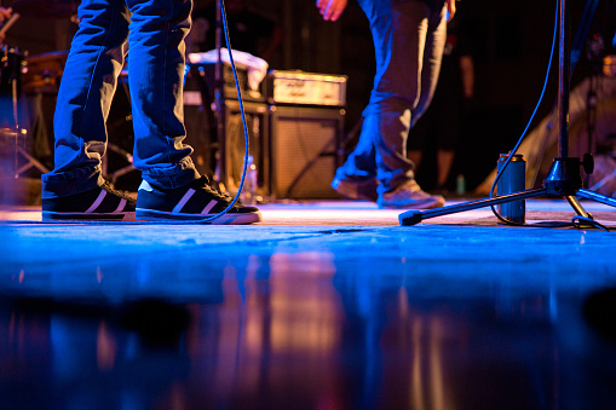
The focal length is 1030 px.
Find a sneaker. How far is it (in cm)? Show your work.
Position in the image: (191, 205)
Endpoints: (137, 198), (260, 213)
Span in the image = sqrt((260 - 137)**2 + (213 - 198)**2) = 124 px
Physical span ~ 28.4 cm
Distance from the camera = focal length * physical span / span in the image = 1030 * 28.4 / 124 = 235.9 cm
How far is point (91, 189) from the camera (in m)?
2.38
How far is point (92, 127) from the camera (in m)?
2.37
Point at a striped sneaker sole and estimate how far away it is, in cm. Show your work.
Position in the image: (197, 218)
Endpoints: (134, 214), (262, 219)
Span in the image = sqrt((262 - 134)**2 + (219 - 214)**2) = 128 px
Physical span ~ 29.2 cm
Distance from the camera = focal length * physical span / span in the image = 1030 * 29.2 / 128 = 235.0 cm
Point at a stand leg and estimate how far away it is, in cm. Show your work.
Position in the image: (465, 206)
Endpoints: (398, 219), (546, 190)
Span in the image = sqrt((546 - 398)**2 + (219 - 190)**2) = 151 px
Physical span ~ 33.1 cm
Distance from the camera = focal length * physical span / span in the image = 1030 * 33.1 / 151 = 225.8 cm
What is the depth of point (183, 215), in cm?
235.3
